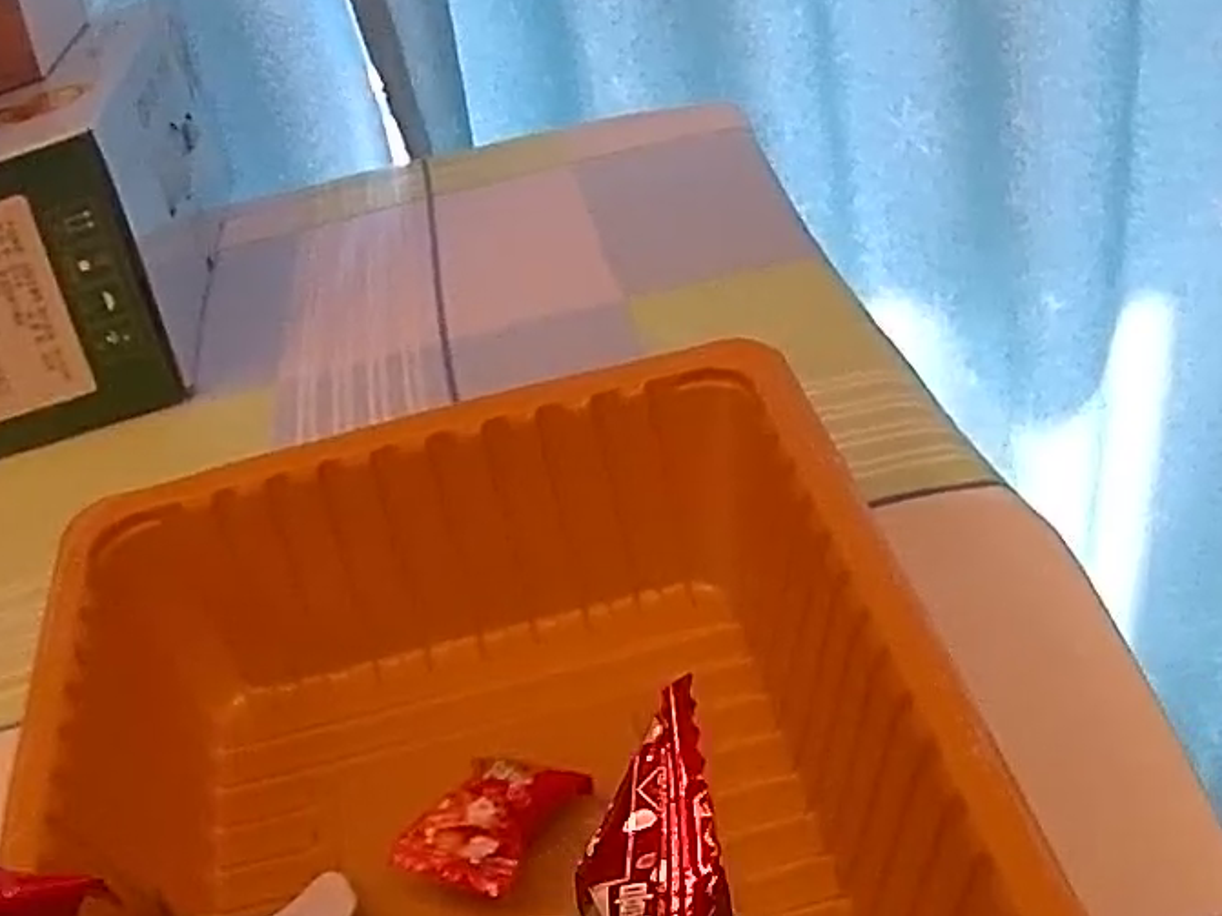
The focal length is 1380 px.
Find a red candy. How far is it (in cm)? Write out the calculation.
Pixel: (470, 847)
Edge pixels: (435, 881), (547, 769)
Span in pixels = √((547 - 435)² + (881 - 769)²) = 158 px
Real span ≈ 4.0 cm
Depth = focal length · real span / span in pixels = 1380 · 4.0 / 158 = 34.9 cm
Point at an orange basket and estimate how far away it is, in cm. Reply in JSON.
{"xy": [277, 649], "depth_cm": 39.9}
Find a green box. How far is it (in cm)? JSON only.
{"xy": [15, 279], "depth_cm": 49.7}
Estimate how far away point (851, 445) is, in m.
0.456
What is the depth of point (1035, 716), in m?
0.354
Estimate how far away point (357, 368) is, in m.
0.545
